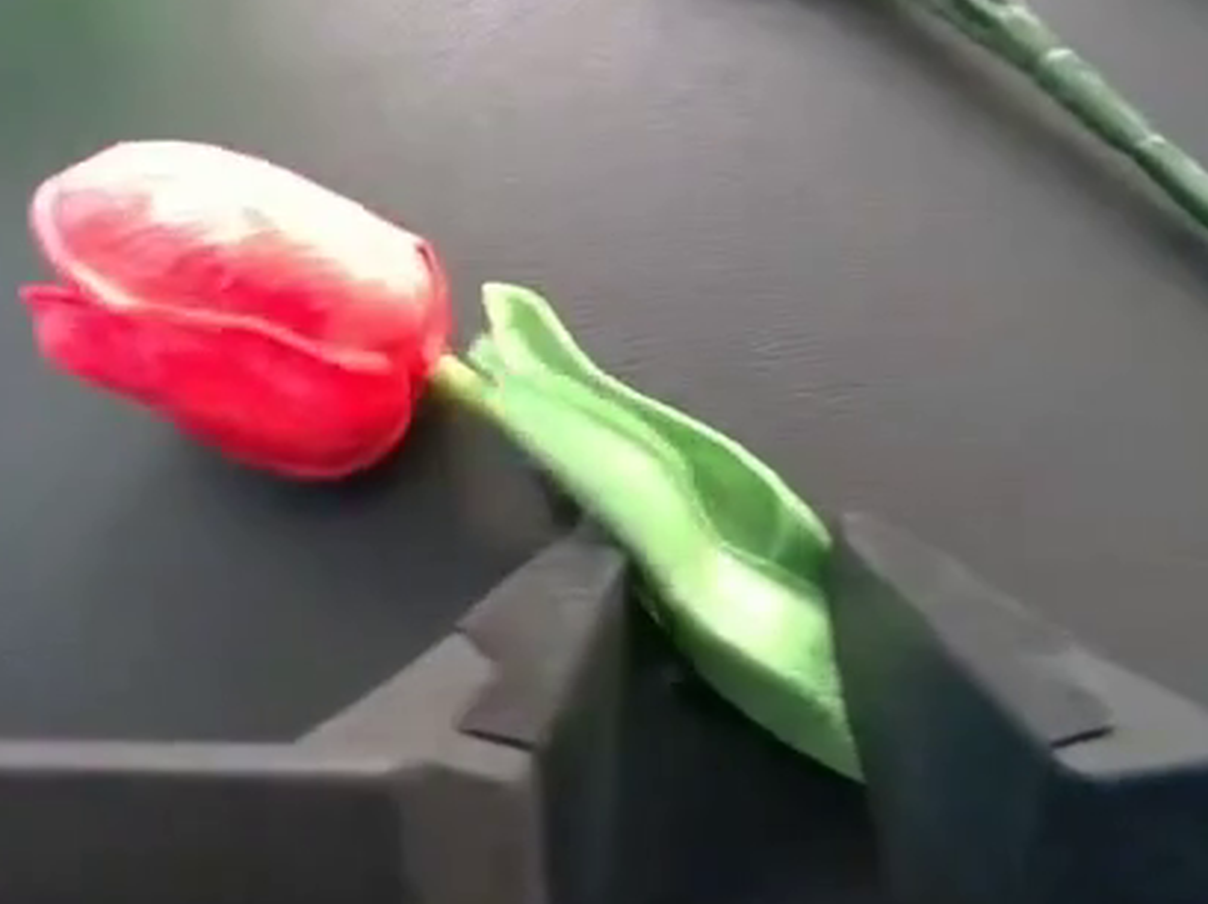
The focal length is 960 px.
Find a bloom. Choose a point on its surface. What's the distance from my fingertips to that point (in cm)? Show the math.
Where the fingertips would meet: pixel (741, 562), depth ≈ 11.0 cm
Bloom: pixel (237, 299), depth ≈ 9.8 cm
Ahead = object depth - fingertip depth = 9.8 - 11.0 = -1.2 cm
Right of the fingertips ≈ -5.3 cm
Down from the fingertips ≈ -2.9 cm
Straight-line distance = √(ahead² + right² + down²) = √((-1.2)² + (-5.3)² + (-2.9)²) = 6.2 cm
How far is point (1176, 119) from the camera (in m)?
0.145
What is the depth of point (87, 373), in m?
0.102
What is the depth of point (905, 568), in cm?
8.8
